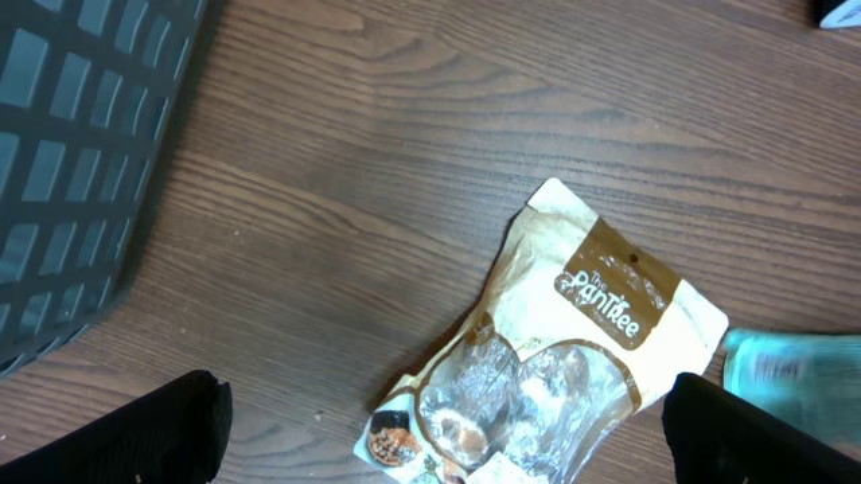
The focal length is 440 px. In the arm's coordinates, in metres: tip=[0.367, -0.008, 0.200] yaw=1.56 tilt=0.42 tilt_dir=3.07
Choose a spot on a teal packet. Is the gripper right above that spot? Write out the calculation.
Teal packet: at (794, 371)
Going straight down, the gripper lands at: (421, 280)
Gap right in the picture: about 0.260 m
Gap up in the picture: about -0.060 m
Picture right, in the arm's axes = (cos(yaw), sin(yaw)) = (cos(1.56), sin(1.56)) = (0.011, 1.000)
Picture up, in the arm's axes = (-sin(yaw), cos(yaw)) = (-1.000, 0.011)
Move = gap right * picture right + gap up * picture up = 0.260 * (0.011, 1.000) + (-0.060) * (-1.000, 0.011) = (0.063, 0.259) m
Goal = tip + move = (0.367, -0.008) + (0.063, 0.259) = (0.430, 0.251) m
Length of the move = sqrt(0.063^2 + 0.259^2) = 0.267 m
Lined up (within 0.02 m)? 0.267 >= 0.02, so no
